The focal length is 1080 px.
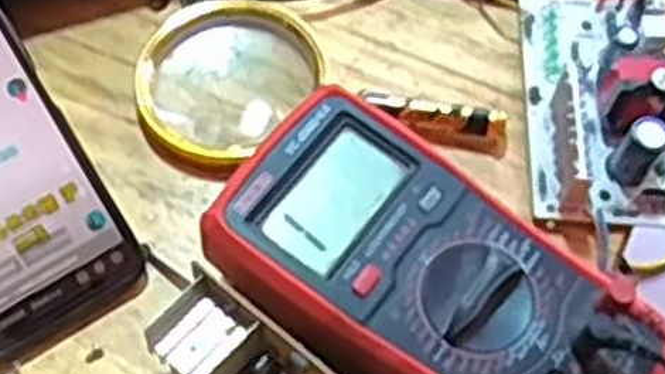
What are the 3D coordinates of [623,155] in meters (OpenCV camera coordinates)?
(0.130, -0.014, 0.478)

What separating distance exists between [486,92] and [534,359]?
0.494 ft

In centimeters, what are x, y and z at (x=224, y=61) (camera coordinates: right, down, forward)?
(-5.2, -6.0, 51.7)

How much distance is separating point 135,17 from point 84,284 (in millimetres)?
148

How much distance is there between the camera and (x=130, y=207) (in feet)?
1.595

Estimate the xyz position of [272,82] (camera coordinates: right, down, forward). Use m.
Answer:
(-0.029, -0.050, 0.515)

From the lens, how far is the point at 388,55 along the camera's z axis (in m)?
0.526

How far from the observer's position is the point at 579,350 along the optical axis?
412 millimetres

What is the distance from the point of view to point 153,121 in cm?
50.1

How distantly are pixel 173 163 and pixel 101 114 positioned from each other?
4.5cm

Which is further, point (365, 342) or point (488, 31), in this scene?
point (488, 31)

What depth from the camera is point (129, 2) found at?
537 mm

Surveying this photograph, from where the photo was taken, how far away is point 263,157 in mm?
436

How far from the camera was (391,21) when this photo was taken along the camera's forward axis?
0.536 meters

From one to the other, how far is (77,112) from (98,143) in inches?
0.79

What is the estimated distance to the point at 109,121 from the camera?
50.6 cm

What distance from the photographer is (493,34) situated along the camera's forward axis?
531 millimetres

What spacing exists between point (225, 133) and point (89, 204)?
0.075m

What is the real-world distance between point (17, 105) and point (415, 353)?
19.2 cm
